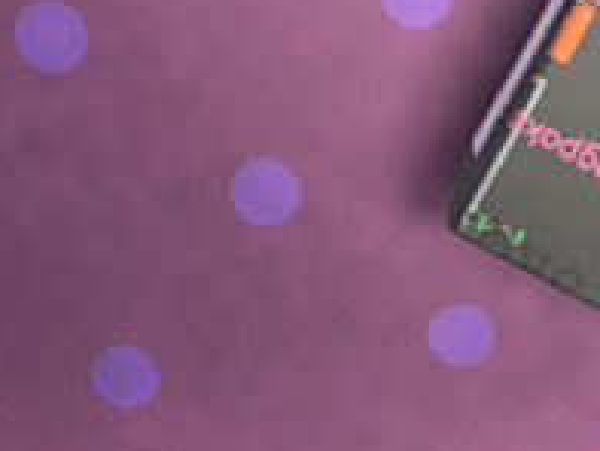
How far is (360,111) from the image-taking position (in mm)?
196

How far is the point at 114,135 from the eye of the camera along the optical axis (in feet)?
0.667

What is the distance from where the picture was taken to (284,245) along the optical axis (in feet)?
0.671

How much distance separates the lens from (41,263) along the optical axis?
0.692 ft
